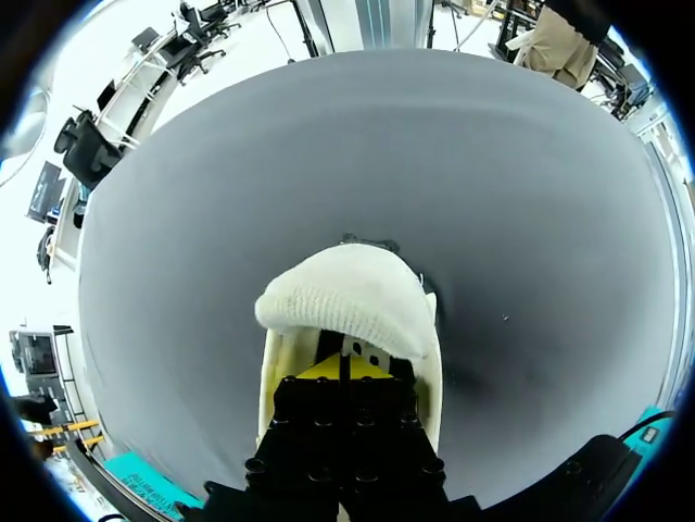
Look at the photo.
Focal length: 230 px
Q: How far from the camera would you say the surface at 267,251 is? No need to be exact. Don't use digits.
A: Eighteen centimetres.
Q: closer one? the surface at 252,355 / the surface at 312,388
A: The surface at 312,388.
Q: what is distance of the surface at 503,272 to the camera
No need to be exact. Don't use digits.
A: Fifteen centimetres.
